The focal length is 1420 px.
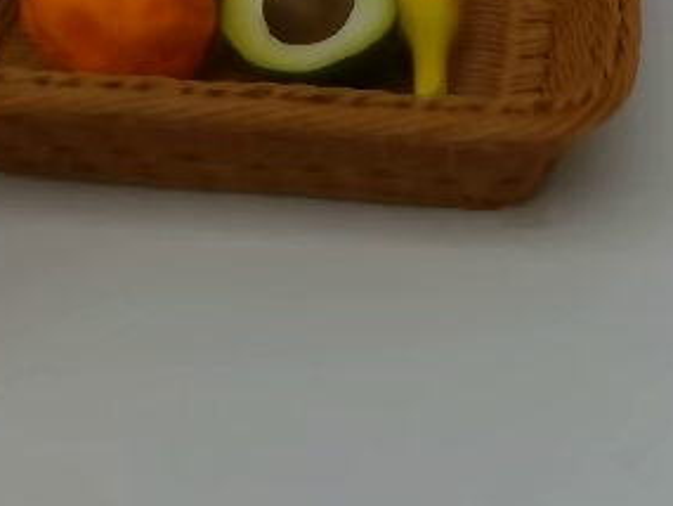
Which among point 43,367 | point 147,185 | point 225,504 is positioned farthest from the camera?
point 147,185

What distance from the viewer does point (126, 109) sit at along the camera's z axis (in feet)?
1.680

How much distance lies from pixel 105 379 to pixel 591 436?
0.172 m

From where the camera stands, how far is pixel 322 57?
22.06 inches

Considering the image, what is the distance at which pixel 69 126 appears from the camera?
539 mm

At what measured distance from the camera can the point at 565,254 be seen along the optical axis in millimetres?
544

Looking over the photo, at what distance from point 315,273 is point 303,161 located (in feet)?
0.137

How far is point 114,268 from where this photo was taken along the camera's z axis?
1.809 feet

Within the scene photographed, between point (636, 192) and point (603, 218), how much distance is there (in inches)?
0.82

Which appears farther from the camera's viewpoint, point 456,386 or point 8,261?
point 8,261

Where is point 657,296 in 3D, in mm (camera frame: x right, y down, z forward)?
(120, 16, 524)

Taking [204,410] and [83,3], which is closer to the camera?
[204,410]

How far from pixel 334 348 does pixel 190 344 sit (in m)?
0.052

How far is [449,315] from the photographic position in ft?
1.715

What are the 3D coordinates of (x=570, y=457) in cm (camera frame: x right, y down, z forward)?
(7.8, 6.8, 46.9)

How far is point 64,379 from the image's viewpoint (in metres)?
0.510

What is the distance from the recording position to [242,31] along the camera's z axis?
582 millimetres

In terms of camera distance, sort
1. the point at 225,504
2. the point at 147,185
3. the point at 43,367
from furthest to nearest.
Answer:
the point at 147,185
the point at 43,367
the point at 225,504

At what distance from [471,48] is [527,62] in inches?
1.06

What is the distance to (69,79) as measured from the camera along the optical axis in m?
0.522

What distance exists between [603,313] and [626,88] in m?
0.082

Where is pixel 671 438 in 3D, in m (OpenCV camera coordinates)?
(0.114, 0.063, 0.473)

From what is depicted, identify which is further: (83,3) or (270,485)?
(83,3)
